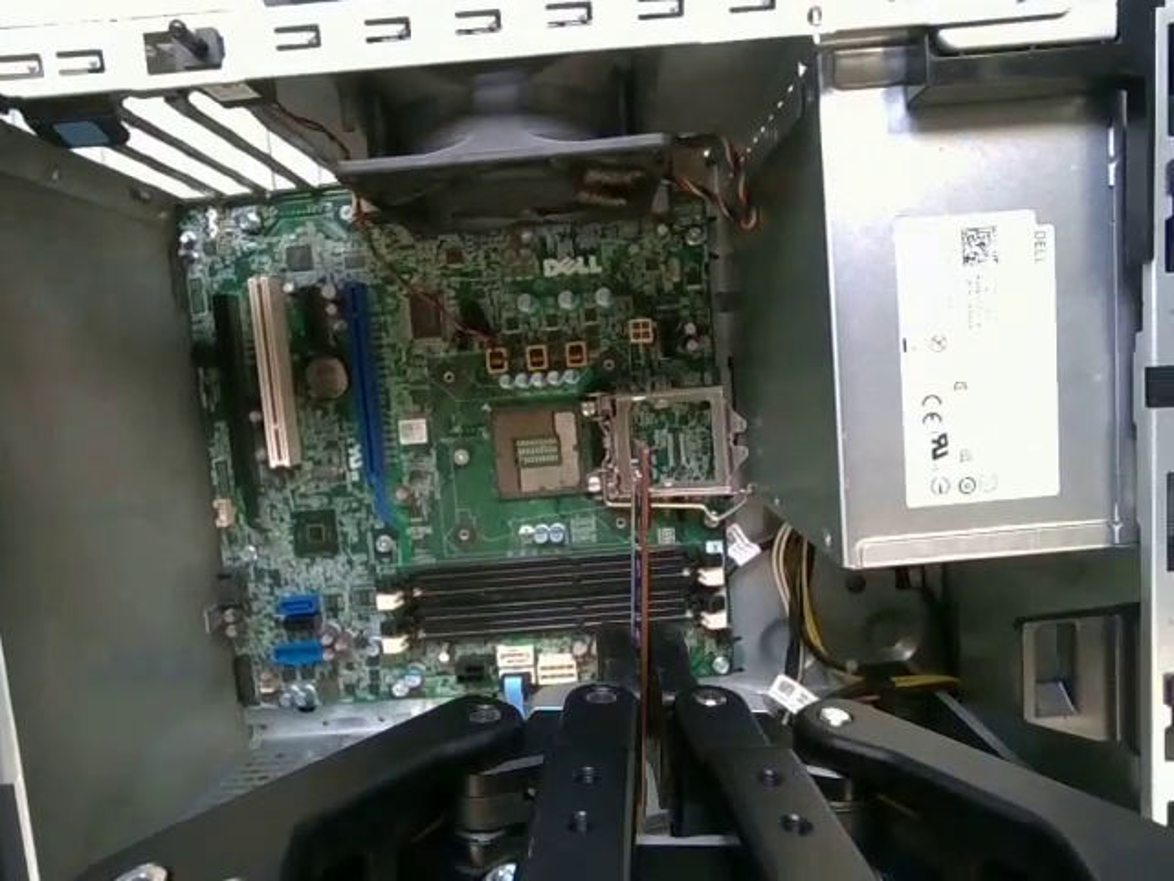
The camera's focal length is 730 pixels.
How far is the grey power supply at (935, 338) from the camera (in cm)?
19.7
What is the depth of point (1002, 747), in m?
0.270
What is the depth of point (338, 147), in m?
0.239
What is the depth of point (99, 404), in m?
0.281
